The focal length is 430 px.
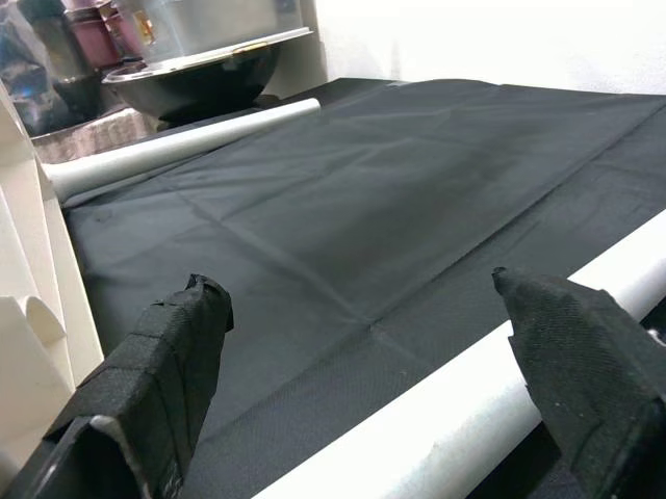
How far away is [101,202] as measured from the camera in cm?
47.6

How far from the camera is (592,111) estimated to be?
18.34 inches

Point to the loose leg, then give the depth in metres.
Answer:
(458, 417), 0.145 metres

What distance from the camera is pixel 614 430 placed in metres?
0.07

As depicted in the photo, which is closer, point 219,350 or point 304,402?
point 219,350

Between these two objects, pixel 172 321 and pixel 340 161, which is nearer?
pixel 172 321

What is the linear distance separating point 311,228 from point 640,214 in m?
0.23

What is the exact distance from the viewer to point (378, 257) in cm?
28.9

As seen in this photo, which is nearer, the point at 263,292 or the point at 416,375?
the point at 416,375

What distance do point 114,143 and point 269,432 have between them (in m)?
1.02

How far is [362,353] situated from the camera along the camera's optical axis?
0.21 m

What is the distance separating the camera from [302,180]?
432mm

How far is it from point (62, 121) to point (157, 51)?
0.30m

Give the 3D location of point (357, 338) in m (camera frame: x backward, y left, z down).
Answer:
(-0.225, -0.013, 0.045)

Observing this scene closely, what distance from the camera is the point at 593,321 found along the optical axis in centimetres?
7.1

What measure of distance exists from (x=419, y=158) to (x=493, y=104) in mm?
197

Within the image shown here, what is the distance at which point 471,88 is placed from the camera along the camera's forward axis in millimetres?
634

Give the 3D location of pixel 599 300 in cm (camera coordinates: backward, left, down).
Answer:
(-7.6, -4.9, 0.8)
